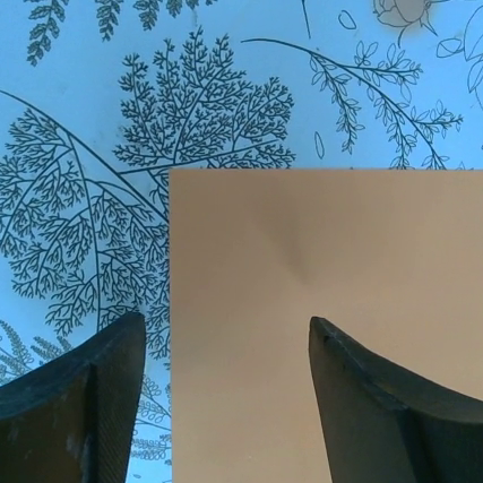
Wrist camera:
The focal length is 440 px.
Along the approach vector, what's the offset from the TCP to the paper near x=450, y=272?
~1.4 in
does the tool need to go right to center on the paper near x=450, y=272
yes
